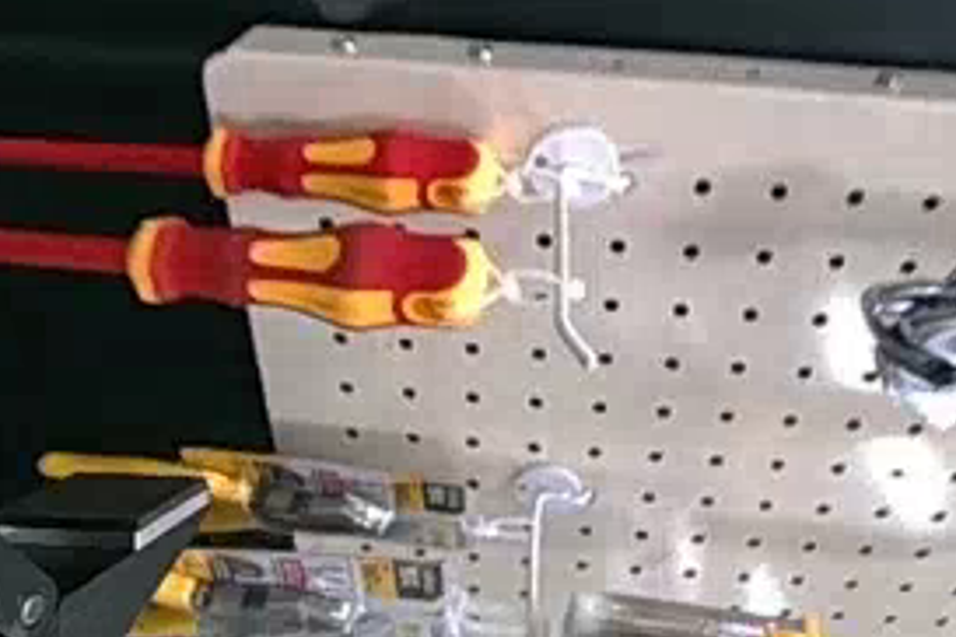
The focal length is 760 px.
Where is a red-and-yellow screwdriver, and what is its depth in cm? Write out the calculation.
Pixel: (386, 169)
Edges: (219, 194), (221, 128)
Size in pixels = √((221 − 219)² + (194 − 128)²) = 66 px
Real size ≈ 2.3 cm
Distance = focal length × real size / size in pixels = 760 × 2.3 / 66 = 26.5 cm
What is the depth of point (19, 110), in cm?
33.5
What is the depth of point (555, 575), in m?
0.412
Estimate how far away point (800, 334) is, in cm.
32.1
